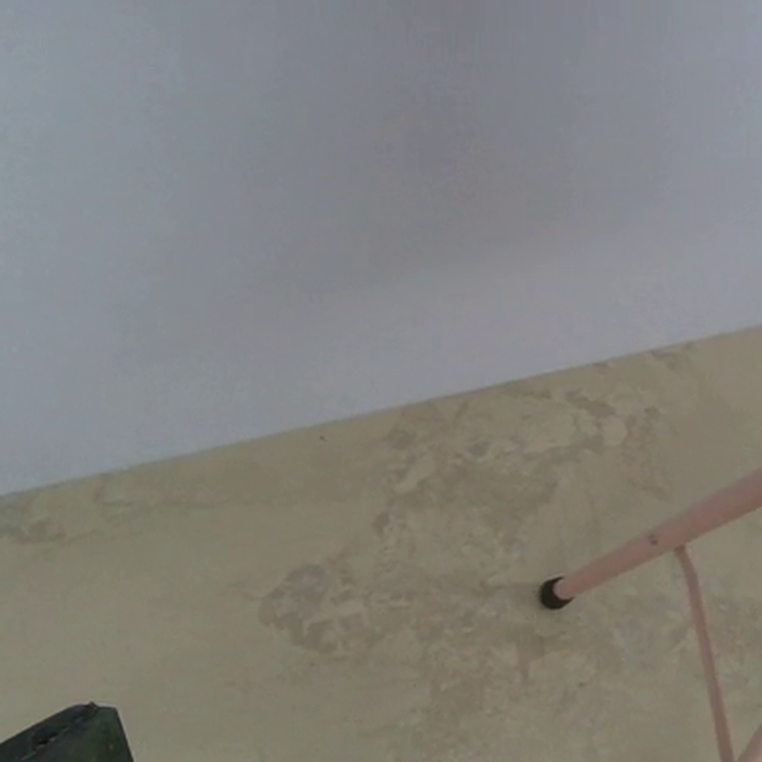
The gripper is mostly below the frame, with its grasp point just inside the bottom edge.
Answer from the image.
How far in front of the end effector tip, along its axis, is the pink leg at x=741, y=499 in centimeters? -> 23.1
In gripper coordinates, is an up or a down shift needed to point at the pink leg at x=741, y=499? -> down
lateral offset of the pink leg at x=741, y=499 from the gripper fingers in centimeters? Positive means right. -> 11.9
